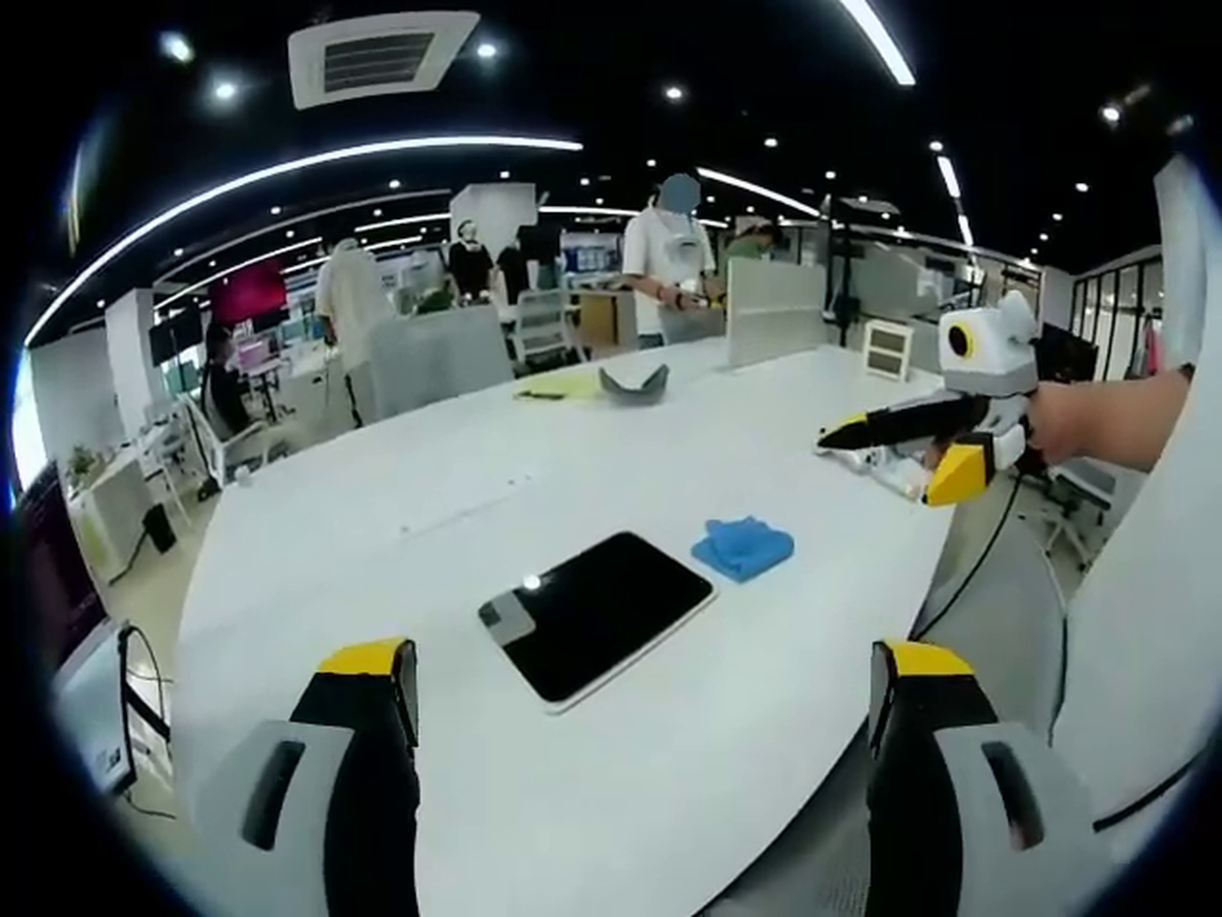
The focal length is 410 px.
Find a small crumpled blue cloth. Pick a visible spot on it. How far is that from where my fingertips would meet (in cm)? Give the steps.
Where the fingertips would meet: at (627, 625), depth ≈ 12.4 cm
Small crumpled blue cloth: at (745, 549), depth ≈ 48.8 cm
Forward = object depth - fingertip depth = 48.8 - 12.4 = 36.4 cm
Right of the fingertips ≈ 14.0 cm
Down from the fingertips ≈ 5.0 cm
Total distance = √(forward² + right² + down²) = √(36.4² + 14.0² + 5.0²) = 39.3 cm
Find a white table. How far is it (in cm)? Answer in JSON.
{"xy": [384, 516], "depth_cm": 57.9}
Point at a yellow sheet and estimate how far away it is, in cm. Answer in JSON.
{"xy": [554, 388], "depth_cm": 112.3}
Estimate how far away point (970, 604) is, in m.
0.34
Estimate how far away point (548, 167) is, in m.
4.36
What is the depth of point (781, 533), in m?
0.52
